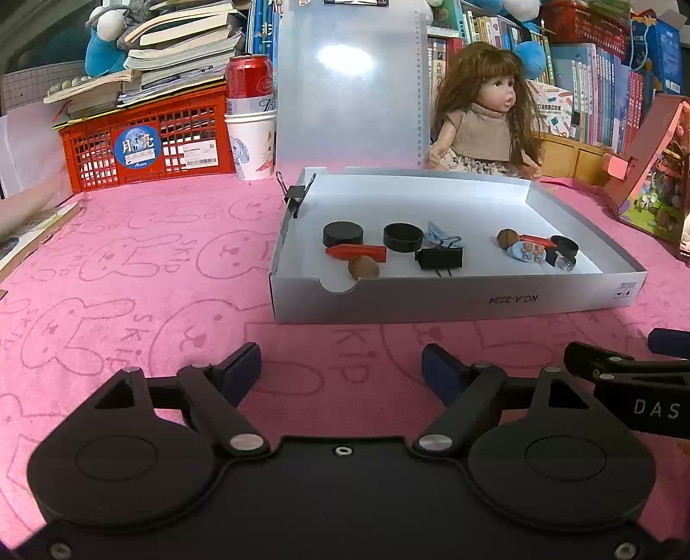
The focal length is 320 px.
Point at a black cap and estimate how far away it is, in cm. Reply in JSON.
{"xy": [339, 232], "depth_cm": 26.2}
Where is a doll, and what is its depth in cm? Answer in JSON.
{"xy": [485, 119], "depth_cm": 40.5}
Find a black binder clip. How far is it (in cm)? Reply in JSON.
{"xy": [296, 195], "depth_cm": 27.8}
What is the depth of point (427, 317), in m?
0.188
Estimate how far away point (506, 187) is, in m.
0.370
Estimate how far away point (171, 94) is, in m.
0.391
